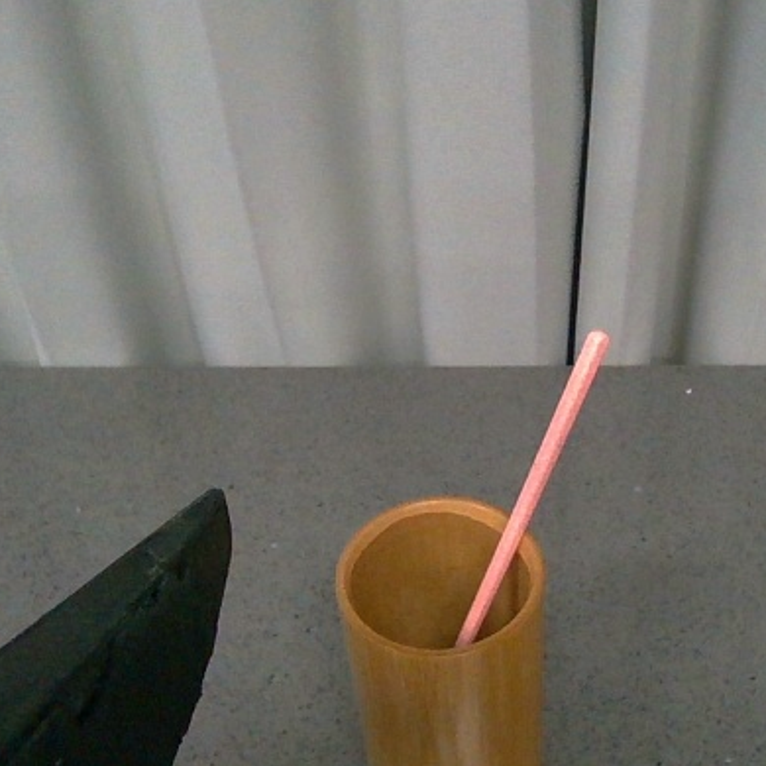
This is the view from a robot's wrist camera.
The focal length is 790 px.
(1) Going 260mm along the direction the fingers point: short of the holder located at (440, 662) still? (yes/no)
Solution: No.
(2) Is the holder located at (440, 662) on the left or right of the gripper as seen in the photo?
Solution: Left.
